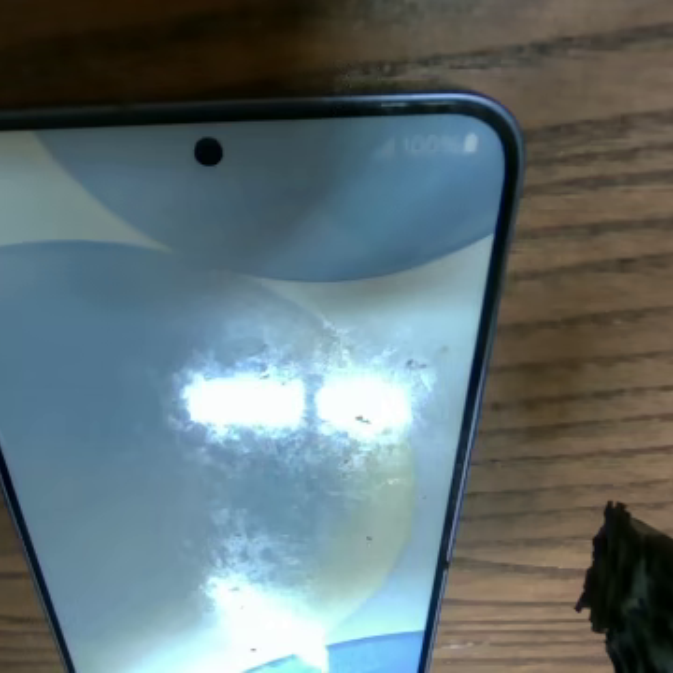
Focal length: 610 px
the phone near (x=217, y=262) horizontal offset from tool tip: Left: 5mm
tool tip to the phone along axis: 6mm
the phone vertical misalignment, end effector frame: Up: 45mm
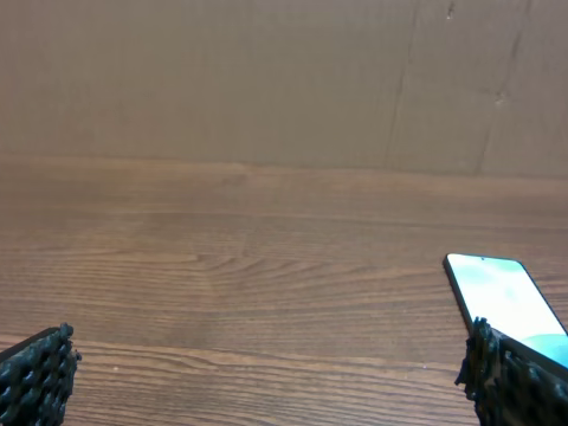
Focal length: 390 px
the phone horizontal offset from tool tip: Right: 223mm
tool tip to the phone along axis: 216mm
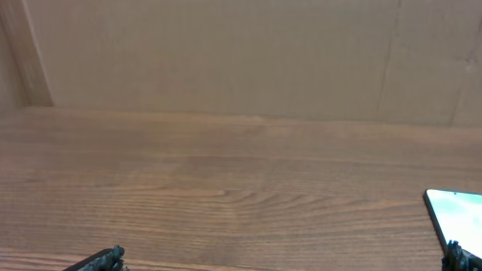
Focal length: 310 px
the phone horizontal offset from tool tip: Right: 223mm
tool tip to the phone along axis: 216mm
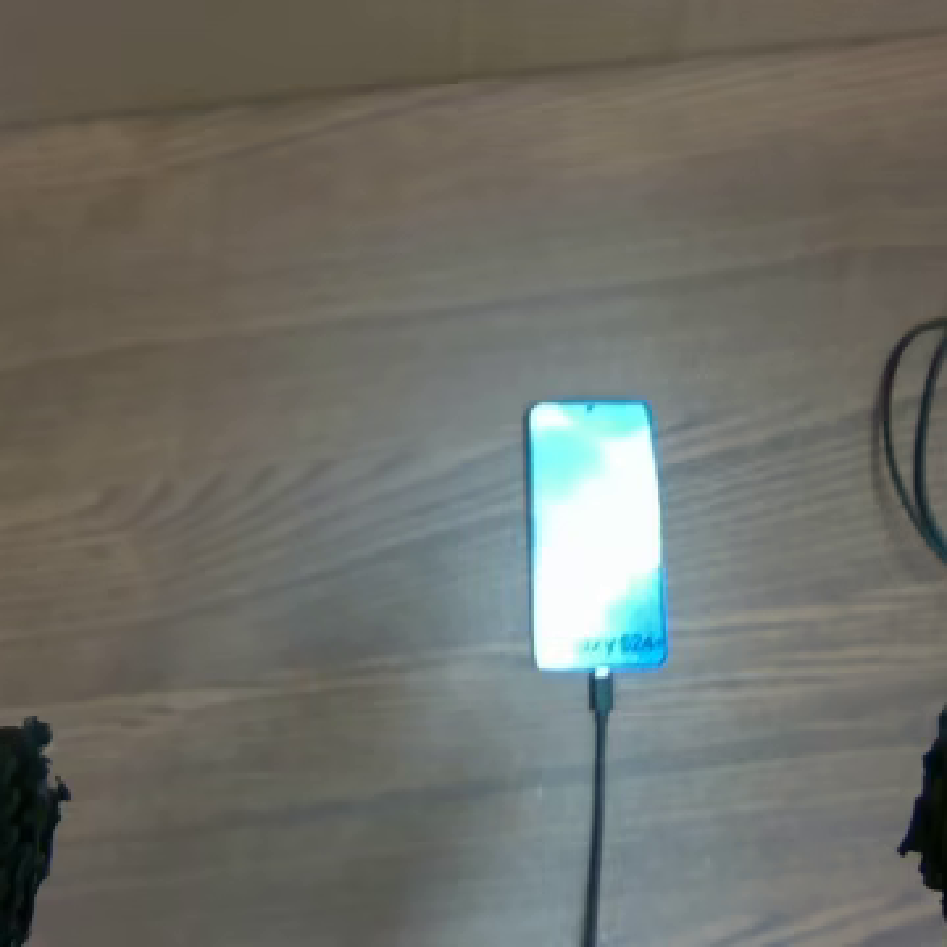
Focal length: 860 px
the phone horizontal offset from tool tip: Right: 80mm
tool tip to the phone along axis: 373mm
